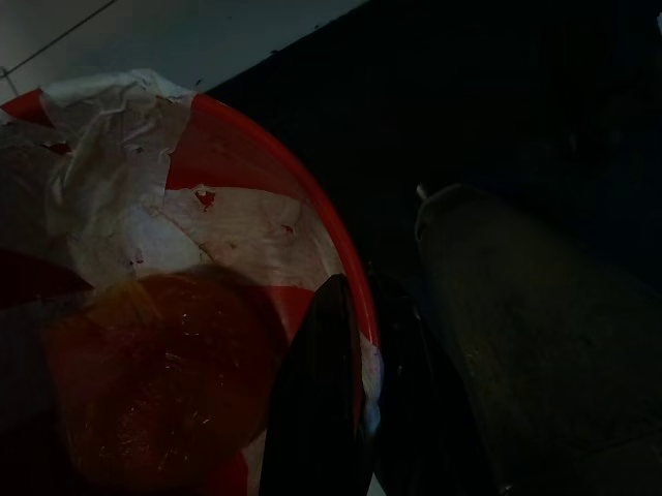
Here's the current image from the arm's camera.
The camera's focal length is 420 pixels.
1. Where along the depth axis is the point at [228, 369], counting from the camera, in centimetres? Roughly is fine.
12 centimetres
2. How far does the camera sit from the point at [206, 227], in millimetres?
133 millimetres
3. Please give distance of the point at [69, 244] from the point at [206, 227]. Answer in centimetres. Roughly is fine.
4 centimetres
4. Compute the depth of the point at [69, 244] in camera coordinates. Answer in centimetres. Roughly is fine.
13 centimetres
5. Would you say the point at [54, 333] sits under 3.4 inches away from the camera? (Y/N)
N
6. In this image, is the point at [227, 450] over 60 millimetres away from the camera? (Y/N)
Y
